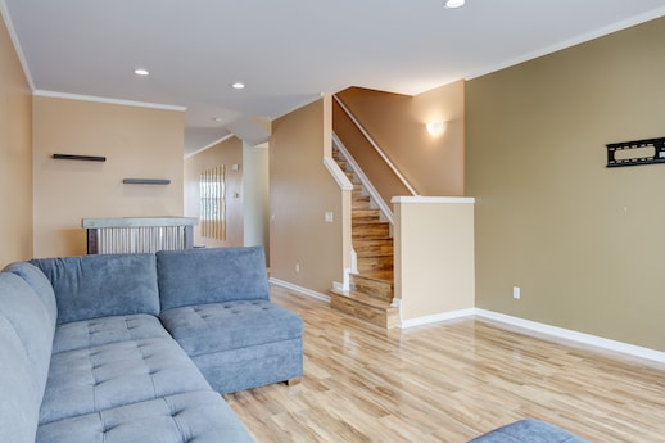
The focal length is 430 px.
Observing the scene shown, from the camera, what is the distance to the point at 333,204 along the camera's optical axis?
17.4 feet

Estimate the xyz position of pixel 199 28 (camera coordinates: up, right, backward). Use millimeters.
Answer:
(1563, -1073, -3460)

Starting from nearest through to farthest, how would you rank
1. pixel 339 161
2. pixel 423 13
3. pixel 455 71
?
pixel 423 13
pixel 455 71
pixel 339 161

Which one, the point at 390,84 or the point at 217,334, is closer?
the point at 217,334

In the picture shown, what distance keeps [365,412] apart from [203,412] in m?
1.25

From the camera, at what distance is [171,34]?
356 centimetres

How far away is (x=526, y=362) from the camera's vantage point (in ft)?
10.8

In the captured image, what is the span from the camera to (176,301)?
313 cm

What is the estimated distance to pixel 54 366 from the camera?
2048 mm

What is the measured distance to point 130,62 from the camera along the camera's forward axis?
4242 millimetres

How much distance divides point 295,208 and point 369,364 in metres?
3.22

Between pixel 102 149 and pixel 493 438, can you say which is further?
pixel 102 149

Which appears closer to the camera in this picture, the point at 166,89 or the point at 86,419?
the point at 86,419

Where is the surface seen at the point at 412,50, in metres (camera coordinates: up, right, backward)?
(1.59, 0.75, -3.91)

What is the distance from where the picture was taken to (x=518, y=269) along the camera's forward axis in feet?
14.1

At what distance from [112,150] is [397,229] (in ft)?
13.0

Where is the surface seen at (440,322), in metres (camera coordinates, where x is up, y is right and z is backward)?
(-1.05, 1.14, -4.49)

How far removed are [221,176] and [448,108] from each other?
19.4 feet

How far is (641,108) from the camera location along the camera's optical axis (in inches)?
129

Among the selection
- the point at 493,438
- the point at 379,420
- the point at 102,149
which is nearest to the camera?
the point at 493,438

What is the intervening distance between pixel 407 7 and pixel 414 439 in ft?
9.19

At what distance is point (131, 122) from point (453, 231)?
4.48m

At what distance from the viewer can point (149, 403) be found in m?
1.70
